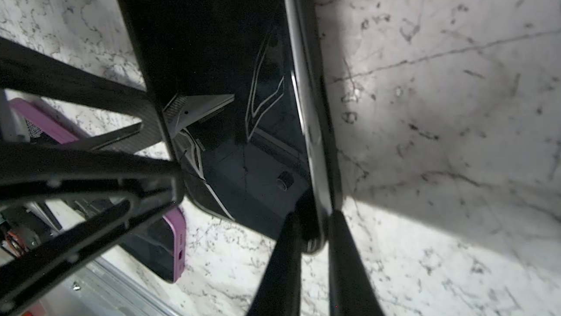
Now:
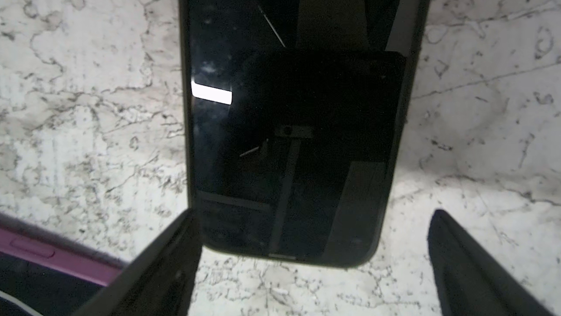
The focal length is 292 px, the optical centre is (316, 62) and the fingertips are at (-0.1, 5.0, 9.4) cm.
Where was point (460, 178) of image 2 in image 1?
[456, 178]
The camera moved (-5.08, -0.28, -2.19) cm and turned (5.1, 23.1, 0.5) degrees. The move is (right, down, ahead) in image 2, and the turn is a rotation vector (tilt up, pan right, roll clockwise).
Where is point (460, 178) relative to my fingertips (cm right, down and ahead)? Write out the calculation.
In image 1: (456, 178)
Lens distortion: small
Corrected for the turn = (456, 178) rotated by (-5.1, -23.1, -0.5) degrees = (332, 195)
Disparity in x = 332 - 460 = -128 px
Pixels from centre = 332 - 316 = 16 px
Depth = (focal length · move right - pixels from centre · move ahead) / disparity = (292 · (-5.08) - 16 · (-2.19)) / (-128) = (-1483.36 - (-35.04)) / (-128) = -1448.32 / (-128) = 11.3 cm
Right of the camera ≈ 5.7 cm
Down from the camera ≈ 4.2 cm
From the fingertips = (right, down, depth) - fingertips = (5.7, 4.2, 11.3) - (-0.1, 5.0, 9.4) = (5.8, -0.8, 1.9) cm
Between the fingers? no
